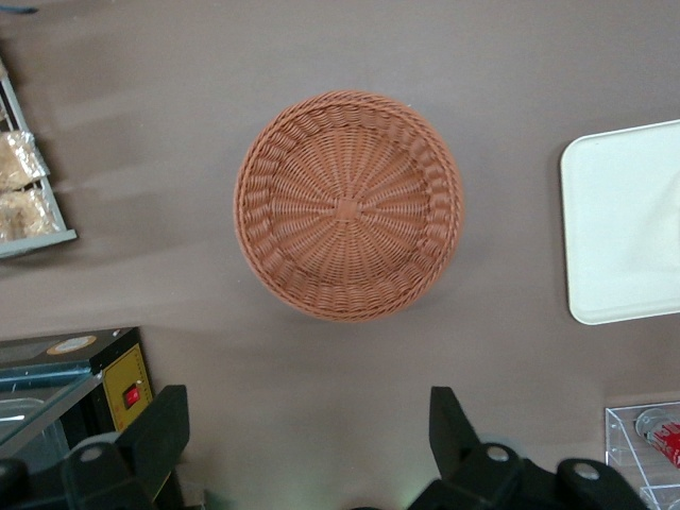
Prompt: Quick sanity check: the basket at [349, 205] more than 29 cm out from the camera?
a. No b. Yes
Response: b.

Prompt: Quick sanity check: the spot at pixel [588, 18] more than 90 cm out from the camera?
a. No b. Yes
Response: a.

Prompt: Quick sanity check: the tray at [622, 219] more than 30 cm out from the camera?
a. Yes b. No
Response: a.

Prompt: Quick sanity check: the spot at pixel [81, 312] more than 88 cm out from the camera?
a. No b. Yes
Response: a.

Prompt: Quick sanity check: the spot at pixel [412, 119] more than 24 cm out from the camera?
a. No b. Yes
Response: b.

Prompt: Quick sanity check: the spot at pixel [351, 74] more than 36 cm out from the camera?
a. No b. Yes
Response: b.

